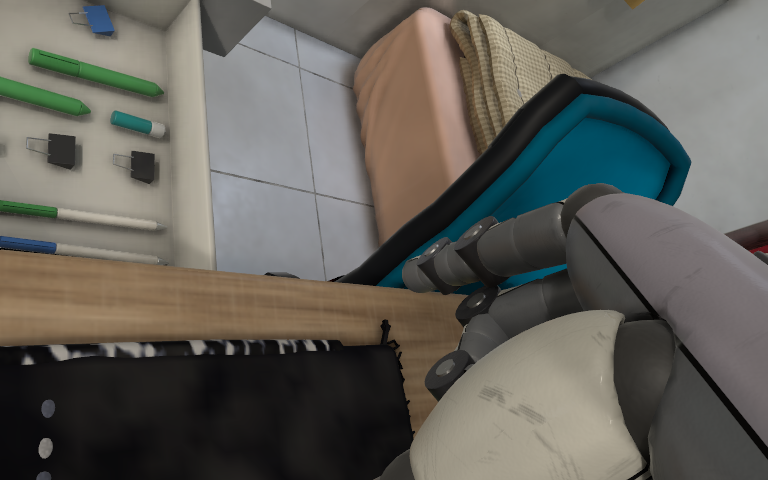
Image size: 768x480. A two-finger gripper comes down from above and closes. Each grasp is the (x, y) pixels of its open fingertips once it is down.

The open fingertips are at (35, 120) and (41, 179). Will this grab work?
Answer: No

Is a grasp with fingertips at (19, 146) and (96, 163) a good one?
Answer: Yes

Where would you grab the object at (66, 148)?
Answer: [[32, 146], [85, 158]]

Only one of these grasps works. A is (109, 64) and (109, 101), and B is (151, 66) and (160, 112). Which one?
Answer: A

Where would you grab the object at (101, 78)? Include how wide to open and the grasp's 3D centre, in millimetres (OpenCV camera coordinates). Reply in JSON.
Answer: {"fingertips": [[98, 63], [99, 95]], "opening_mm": 35, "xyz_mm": [-267, -151, 567]}

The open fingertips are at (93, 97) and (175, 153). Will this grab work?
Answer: No

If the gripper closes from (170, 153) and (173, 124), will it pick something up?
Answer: No

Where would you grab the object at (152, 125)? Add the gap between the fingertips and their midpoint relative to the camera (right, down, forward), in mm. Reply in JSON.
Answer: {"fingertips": [[135, 143], [136, 112]], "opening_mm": 34, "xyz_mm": [-238, -107, 577]}

